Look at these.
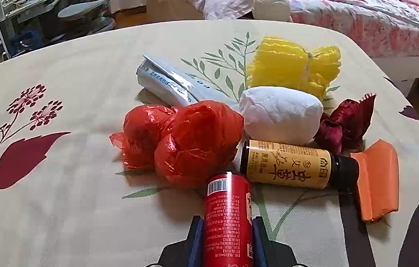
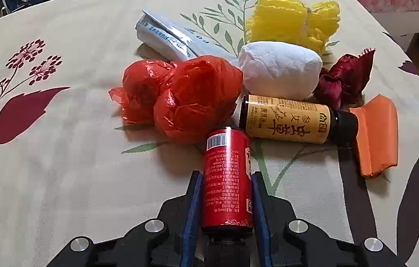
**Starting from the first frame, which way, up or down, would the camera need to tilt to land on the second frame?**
down

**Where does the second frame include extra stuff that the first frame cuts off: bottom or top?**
bottom

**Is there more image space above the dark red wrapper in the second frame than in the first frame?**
no

